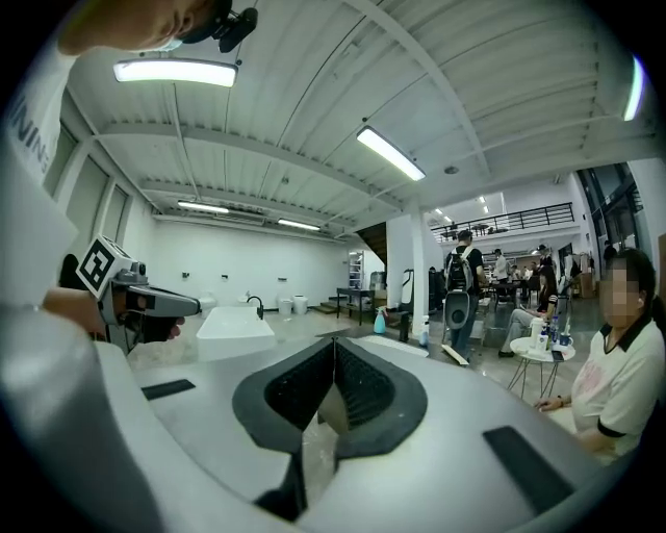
1. Verify: point (321, 254) has smaller depth from the camera than point (385, 211).
no
2. Tell me how far into the scene point (221, 222) sits, measured from the camera. Report lengths in feet.
12.0 ft
3. Give the 3D distance separating point (374, 310) and point (272, 162). Report lengths in feet.
12.4 ft
4. Is point (272, 162) out past 3.3 ft from the camera?
yes
